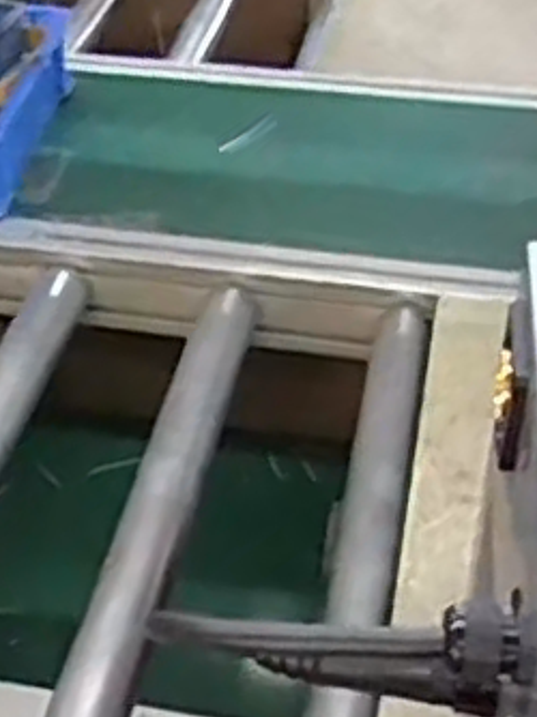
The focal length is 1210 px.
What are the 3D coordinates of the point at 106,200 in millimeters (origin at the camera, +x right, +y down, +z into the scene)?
(-160, -155, 1185)

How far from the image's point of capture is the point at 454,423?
88.4 cm

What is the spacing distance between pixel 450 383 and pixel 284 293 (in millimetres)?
194

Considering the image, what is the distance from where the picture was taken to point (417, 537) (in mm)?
791

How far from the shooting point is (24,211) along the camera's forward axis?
3.676 feet

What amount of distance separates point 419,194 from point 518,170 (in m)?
0.10

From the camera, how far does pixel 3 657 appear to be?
1.60 m

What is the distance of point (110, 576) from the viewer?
793 millimetres

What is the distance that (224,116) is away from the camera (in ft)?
4.04

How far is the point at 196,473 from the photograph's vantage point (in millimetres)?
863

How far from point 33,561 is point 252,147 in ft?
3.16

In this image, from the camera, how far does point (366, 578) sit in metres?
0.77

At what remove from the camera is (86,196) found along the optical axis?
118.5 centimetres

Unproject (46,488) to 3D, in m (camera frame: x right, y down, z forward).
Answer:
(-0.354, 0.207, 1.911)

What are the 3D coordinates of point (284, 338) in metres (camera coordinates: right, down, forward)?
(0.013, -0.018, 1.050)
